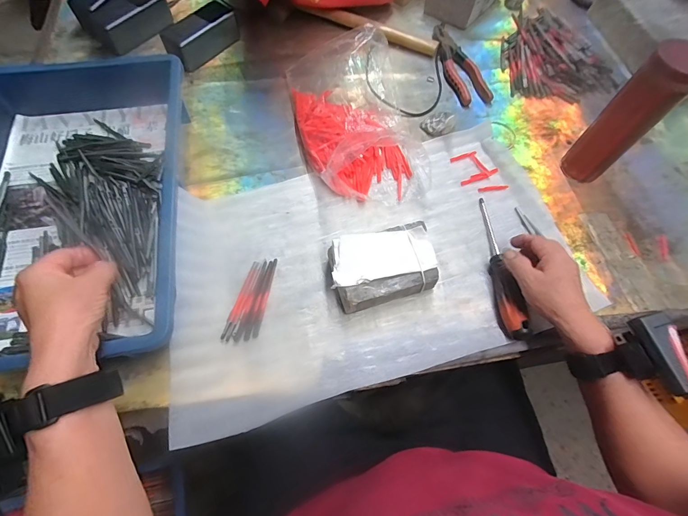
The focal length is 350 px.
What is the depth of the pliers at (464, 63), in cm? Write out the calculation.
Edge pixels: (438, 24), (488, 105)
True span across the line of sight ≈ 17.2 cm
Apparent span = √((488 - 438)² + (105 - 24)²) = 95 px
Distance from the camera = focal length · true span / apparent span = 350 · 17.2 / 95 = 63.4 cm
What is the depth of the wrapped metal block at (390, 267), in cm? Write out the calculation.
Edge pixels: (331, 287), (435, 255)
True span across the line of sight ≈ 13.4 cm
Apparent span = √((435 - 331)² + (287 - 255)²) = 109 px
Distance from the camera = focal length · true span / apparent span = 350 · 13.4 / 109 = 43.0 cm
